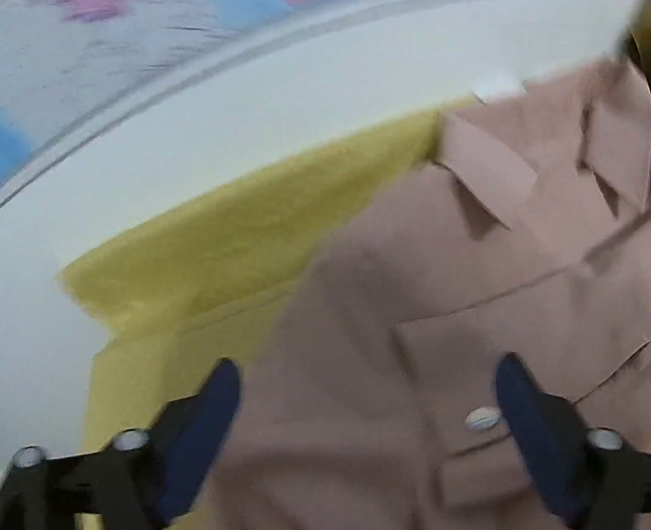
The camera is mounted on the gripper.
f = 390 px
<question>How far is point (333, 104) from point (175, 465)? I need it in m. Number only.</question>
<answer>0.317</answer>
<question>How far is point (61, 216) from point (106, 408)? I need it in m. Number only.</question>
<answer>0.213</answer>
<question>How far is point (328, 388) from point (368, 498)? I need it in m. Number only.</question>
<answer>0.060</answer>
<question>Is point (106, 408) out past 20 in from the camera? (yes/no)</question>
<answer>No</answer>
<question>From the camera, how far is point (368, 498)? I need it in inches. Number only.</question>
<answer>6.3</answer>
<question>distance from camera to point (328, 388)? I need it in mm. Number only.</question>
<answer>194</answer>
